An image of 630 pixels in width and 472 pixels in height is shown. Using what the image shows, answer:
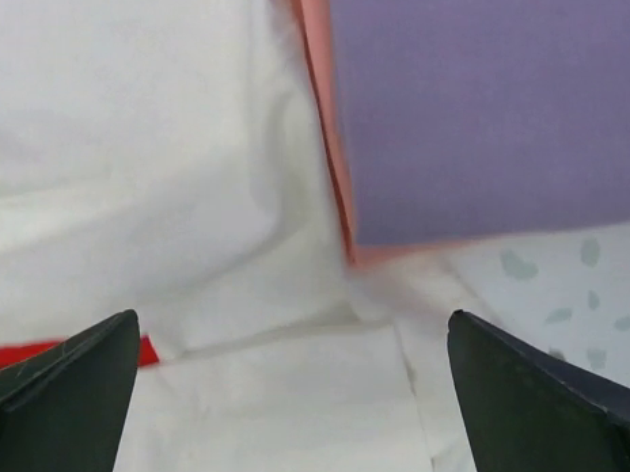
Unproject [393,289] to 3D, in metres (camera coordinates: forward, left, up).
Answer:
(0.234, -0.034, -0.024)

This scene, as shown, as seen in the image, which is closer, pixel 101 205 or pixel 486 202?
pixel 486 202

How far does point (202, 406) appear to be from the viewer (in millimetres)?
237

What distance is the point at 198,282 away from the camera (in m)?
0.231

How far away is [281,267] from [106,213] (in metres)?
0.079

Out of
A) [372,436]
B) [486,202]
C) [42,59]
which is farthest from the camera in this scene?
[372,436]

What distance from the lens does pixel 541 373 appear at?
0.319 ft

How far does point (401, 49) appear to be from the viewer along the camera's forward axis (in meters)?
0.178

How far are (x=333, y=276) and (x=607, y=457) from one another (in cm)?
16.3

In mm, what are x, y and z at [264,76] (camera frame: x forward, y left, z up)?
(223, 21, 66)

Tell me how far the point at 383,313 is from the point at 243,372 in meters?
0.067

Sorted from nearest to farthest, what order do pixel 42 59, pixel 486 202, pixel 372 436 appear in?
pixel 486 202
pixel 42 59
pixel 372 436

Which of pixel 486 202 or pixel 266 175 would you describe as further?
pixel 266 175

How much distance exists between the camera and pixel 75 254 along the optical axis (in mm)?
228

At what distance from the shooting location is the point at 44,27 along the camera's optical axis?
21.8 cm

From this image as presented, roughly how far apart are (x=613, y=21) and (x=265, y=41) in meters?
0.125

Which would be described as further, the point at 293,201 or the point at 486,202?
the point at 293,201

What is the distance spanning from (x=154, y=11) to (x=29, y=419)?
181 millimetres

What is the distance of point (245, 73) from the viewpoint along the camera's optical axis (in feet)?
0.730

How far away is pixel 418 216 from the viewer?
0.189 m

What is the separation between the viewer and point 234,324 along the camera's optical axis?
233 millimetres

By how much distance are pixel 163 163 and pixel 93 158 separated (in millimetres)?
30

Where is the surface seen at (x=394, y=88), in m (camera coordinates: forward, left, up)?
(0.180, -0.026, 0.049)
